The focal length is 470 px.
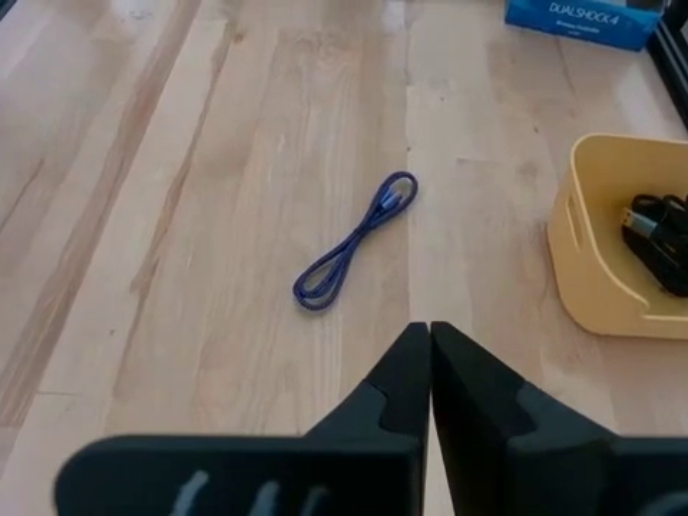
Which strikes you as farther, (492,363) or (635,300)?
(635,300)

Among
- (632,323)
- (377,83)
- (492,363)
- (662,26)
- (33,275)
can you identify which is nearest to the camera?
(492,363)

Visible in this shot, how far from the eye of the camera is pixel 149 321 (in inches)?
12.81

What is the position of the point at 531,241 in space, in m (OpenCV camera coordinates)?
(0.155, -0.014, 0.374)

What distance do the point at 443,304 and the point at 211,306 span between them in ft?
0.545

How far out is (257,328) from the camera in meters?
0.325

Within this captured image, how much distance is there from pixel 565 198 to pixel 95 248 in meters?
0.346

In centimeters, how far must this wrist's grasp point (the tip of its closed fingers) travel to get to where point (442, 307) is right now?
23.7

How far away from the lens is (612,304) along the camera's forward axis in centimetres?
28.3

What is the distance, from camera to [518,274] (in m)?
0.356

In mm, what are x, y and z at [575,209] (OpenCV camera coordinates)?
(159, -33, 306)

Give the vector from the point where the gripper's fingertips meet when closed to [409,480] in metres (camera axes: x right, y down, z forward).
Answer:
(-0.014, -0.002, -0.072)

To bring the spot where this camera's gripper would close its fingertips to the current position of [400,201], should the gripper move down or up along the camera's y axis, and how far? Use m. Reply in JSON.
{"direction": "up", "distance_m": 0.067}

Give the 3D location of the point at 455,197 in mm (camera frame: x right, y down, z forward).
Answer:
(96, -53, 396)

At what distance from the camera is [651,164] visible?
0.344m

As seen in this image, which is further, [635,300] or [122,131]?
[122,131]

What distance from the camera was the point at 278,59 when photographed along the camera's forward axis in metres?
0.490

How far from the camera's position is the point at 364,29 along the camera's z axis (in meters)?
0.528

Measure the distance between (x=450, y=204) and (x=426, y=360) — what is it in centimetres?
32.6

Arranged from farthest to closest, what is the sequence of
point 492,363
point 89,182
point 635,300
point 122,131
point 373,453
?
point 122,131, point 89,182, point 635,300, point 492,363, point 373,453

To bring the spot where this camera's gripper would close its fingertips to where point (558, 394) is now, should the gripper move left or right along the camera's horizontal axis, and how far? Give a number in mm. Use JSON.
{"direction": "right", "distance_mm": 126}

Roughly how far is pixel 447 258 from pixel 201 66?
1.042 ft

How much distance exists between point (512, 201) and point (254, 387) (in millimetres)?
261

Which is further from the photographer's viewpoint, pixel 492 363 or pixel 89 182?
pixel 89 182

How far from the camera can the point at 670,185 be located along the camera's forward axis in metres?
0.358

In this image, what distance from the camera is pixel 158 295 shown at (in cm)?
33.7

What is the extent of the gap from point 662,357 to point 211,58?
49.0 cm
